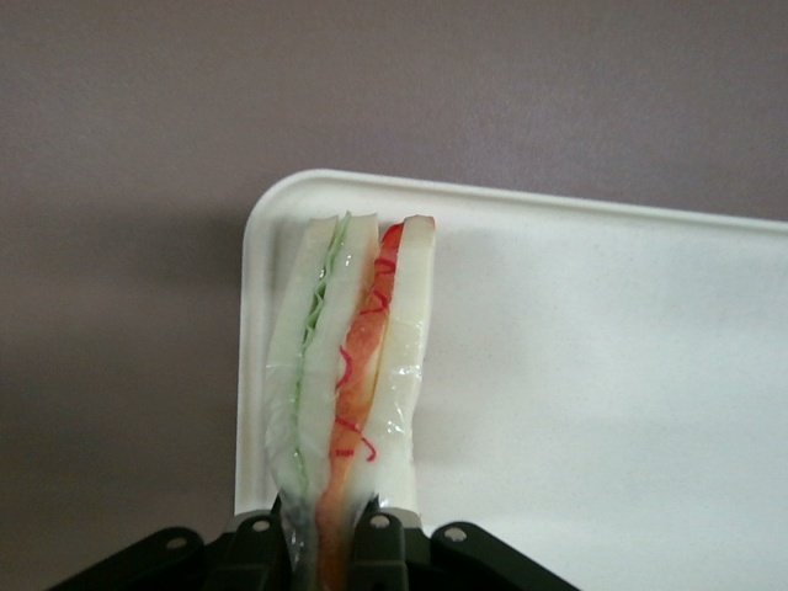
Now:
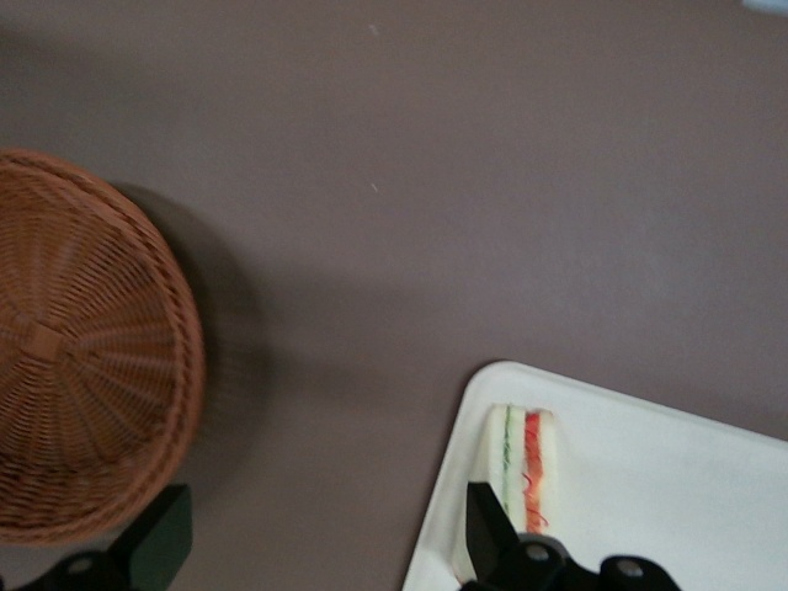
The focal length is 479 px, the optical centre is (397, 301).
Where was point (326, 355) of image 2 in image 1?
[9, 229]
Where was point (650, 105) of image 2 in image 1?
out of view
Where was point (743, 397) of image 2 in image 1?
[753, 167]
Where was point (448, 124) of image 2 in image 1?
out of view
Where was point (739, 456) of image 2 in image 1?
[754, 276]
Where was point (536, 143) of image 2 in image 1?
out of view
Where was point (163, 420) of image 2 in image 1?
out of view
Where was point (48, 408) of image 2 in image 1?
out of view
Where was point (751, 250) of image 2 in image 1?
out of view
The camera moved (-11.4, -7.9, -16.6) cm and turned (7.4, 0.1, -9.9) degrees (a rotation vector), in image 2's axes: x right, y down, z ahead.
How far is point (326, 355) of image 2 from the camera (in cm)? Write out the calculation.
In image 1: (9, 229)
Lens distortion: small
Corrected for the turn = (9, 229) rotated by (-7.4, -0.1, 9.9) degrees = (28, 227)
Parallax in x = 28 - 326 = -298 px
Pixels from centre = 28 - 397 = -369 px
Depth = (focal length * move right - pixels from centre * move ahead) / parallax = (479 * (-11.4) - (-369) * (-16.6)) / (-298) = (-5460.6 - 6125.4) / (-298) = -11586 / (-298) = 38.9 cm
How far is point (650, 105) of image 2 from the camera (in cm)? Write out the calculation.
In image 1: out of view, so can't triangulate
Estimated depth ≈ 36.0 cm
